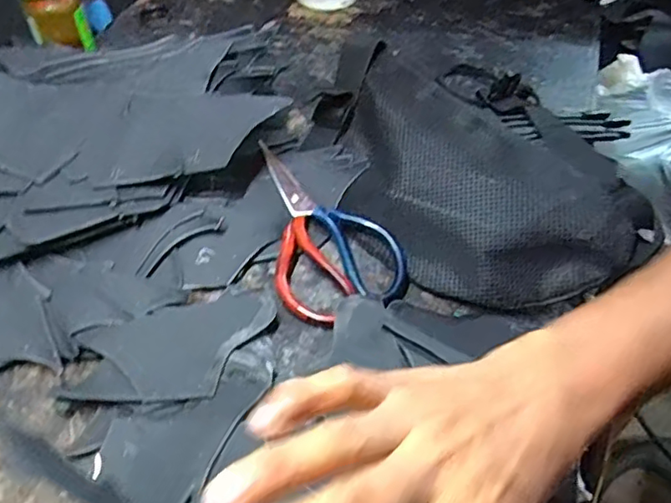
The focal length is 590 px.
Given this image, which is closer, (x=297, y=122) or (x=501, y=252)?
(x=501, y=252)

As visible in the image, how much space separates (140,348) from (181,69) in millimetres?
252

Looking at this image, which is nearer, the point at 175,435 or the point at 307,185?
the point at 175,435

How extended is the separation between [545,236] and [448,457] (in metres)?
0.277

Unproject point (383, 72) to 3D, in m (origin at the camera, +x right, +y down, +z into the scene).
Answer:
(0.045, -0.167, 0.551)

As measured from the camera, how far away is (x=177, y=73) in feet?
1.715

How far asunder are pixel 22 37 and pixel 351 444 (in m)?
0.657

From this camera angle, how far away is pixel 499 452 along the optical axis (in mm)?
220

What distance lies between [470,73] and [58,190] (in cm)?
46.9

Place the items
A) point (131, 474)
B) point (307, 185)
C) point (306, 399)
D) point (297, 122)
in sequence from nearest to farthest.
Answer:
1. point (306, 399)
2. point (131, 474)
3. point (307, 185)
4. point (297, 122)

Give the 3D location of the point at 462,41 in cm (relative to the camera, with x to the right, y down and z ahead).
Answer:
(16.0, -26.5, 74.9)

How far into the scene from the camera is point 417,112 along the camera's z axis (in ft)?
1.704

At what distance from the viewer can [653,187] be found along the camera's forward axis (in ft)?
2.707

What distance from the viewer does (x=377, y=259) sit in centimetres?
50.7

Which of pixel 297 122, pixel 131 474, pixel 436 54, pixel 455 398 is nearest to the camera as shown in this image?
pixel 455 398

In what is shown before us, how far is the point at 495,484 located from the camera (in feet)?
0.698

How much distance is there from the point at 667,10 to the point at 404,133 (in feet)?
2.916

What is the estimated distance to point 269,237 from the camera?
0.512 meters

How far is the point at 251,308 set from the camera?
0.457 m

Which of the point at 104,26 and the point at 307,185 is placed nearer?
the point at 307,185

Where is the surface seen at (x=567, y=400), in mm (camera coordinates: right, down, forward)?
(97, 62, 248)

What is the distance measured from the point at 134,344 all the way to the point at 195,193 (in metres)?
0.142

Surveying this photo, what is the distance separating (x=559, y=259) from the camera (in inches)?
17.56
